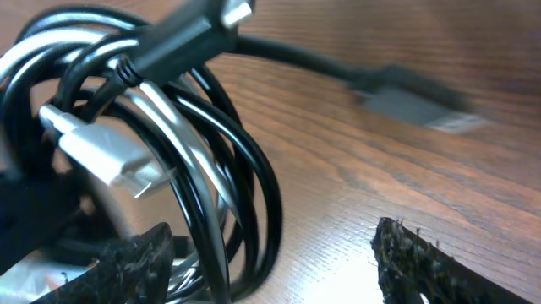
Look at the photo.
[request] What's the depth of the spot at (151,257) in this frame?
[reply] approx. 8.1 cm
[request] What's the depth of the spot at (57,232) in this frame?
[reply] approx. 9.8 cm
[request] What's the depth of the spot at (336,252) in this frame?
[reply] approx. 22.8 cm
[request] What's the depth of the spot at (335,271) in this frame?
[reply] approx. 22.7 cm
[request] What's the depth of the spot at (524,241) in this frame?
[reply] approx. 16.1 cm
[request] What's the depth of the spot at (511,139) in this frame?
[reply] approx. 16.9 cm
